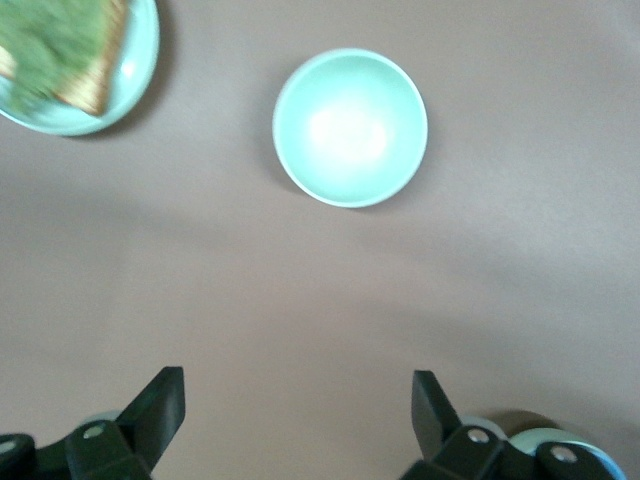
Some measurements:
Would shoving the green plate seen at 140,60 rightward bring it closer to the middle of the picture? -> yes
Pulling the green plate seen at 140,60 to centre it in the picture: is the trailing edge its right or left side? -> left
